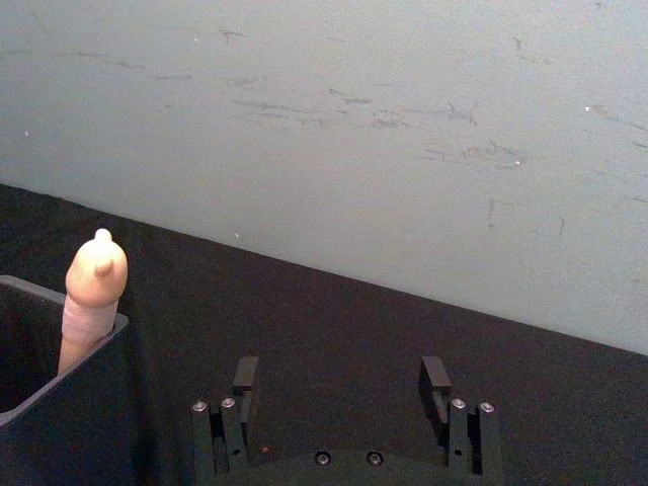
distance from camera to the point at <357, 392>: 29 cm
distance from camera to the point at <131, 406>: 26 cm
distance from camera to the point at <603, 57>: 30 cm
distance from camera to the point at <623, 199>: 33 cm
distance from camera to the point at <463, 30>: 31 cm
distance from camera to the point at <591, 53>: 30 cm
